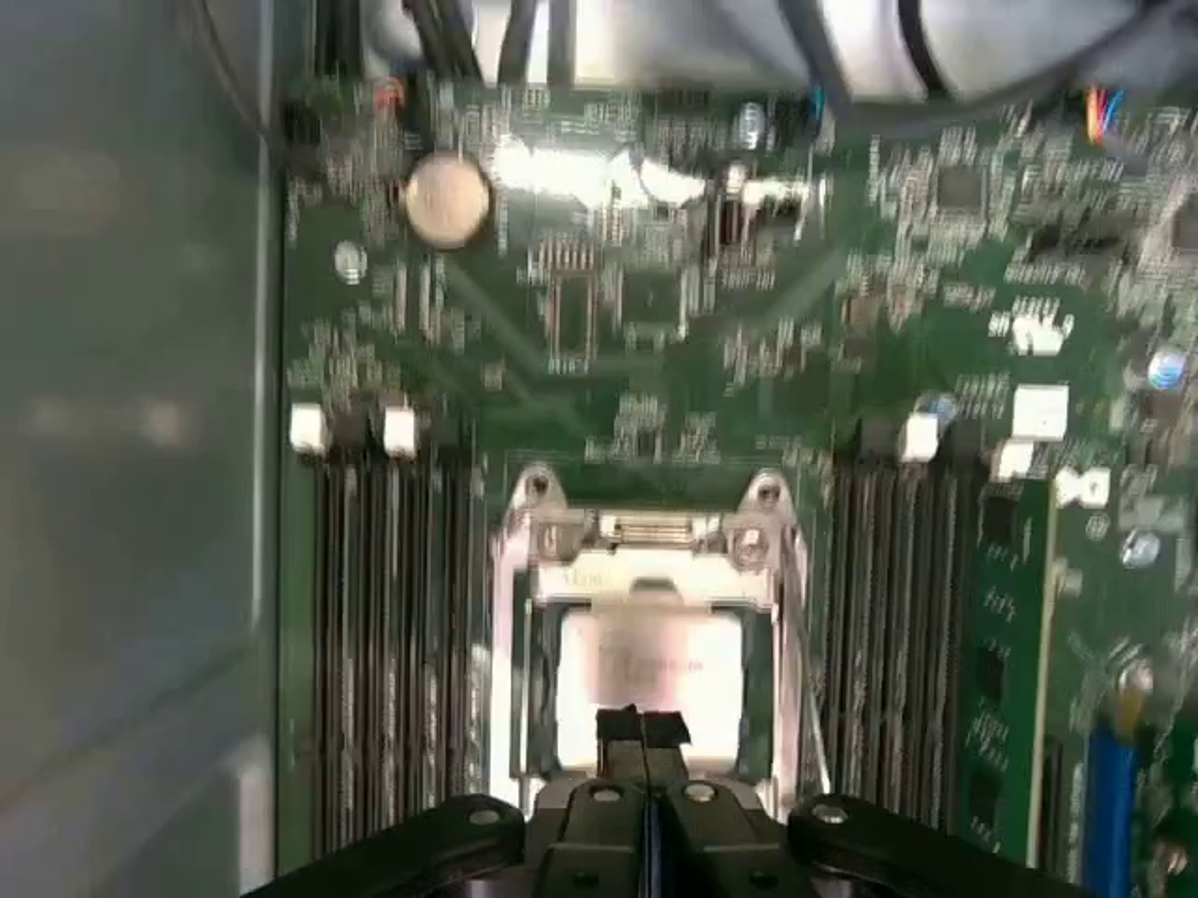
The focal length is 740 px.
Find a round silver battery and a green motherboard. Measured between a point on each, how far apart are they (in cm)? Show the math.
Round silver battery: at (446, 197), depth ≈ 17.4 cm
Green motherboard: at (642, 304), depth ≈ 18.1 cm
Offset across the image ≈ 5.2 cm
Depth offset = 18.1 − 17.4 = 0.7 cm
Distance = √(offset across the image² + depth offset²) = √(5.2² + 0.7²) = 5.2 cm
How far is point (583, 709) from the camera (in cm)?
17.7
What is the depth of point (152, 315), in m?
0.13
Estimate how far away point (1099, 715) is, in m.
0.19
